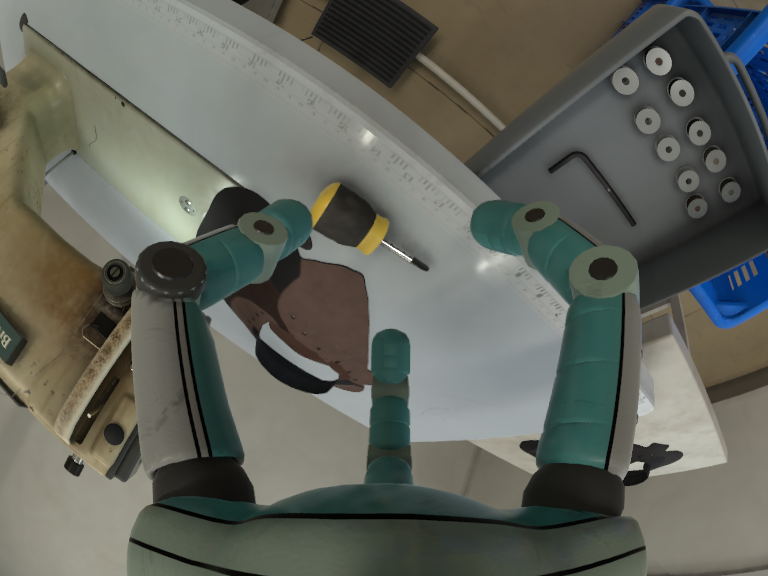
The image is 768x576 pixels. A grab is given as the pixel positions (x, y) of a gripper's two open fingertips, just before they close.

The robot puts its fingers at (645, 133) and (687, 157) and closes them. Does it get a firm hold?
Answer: No

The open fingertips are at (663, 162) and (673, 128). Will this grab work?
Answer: Yes

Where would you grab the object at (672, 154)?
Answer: [[660, 168], [674, 121]]

